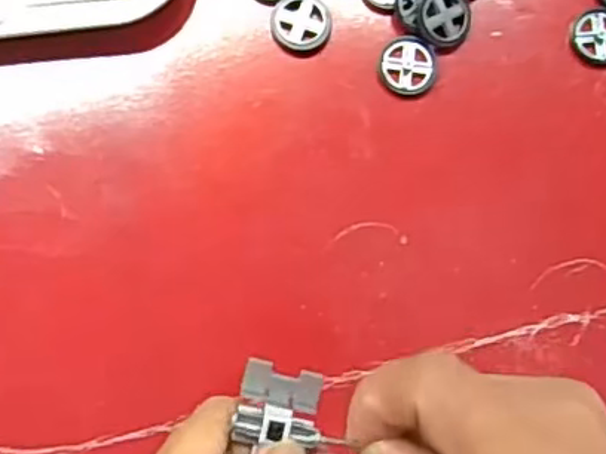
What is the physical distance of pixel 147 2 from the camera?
0.377m

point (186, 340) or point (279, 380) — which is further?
point (186, 340)

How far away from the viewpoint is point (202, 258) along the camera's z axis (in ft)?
1.237

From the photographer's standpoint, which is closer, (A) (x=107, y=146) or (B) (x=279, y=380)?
(B) (x=279, y=380)

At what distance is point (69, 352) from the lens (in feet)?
1.217

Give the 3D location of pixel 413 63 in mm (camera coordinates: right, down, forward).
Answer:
(52, -77, 385)

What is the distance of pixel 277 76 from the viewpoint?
1.269ft

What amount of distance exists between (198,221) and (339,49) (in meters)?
0.104

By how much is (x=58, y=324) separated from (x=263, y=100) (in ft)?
0.440

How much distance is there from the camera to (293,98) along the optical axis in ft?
1.266

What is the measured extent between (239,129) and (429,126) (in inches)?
3.48

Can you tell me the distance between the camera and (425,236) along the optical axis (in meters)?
0.380

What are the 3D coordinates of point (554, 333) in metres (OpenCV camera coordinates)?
(0.115, 0.049, 0.374)

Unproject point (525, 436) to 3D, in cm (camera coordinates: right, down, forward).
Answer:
(6.5, 6.2, 24.2)

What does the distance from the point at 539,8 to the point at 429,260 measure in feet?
0.445

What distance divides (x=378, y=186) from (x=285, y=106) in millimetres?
57

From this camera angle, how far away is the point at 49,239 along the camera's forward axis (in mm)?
376

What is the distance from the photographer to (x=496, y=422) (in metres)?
0.244

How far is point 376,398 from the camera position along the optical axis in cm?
26.5

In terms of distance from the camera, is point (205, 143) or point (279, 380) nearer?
point (279, 380)
